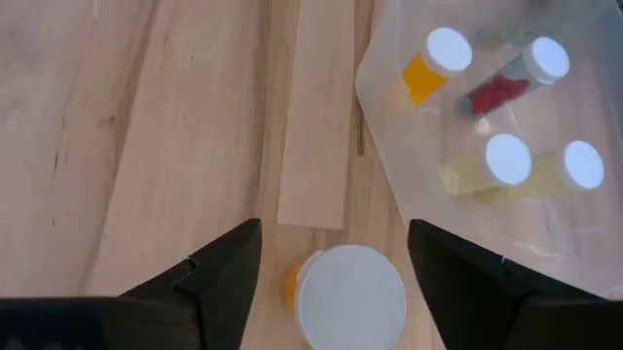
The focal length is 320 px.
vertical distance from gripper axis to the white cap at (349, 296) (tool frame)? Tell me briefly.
Estimate: 3.2 cm down.
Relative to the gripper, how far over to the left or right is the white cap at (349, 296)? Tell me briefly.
0.5 cm right or so.
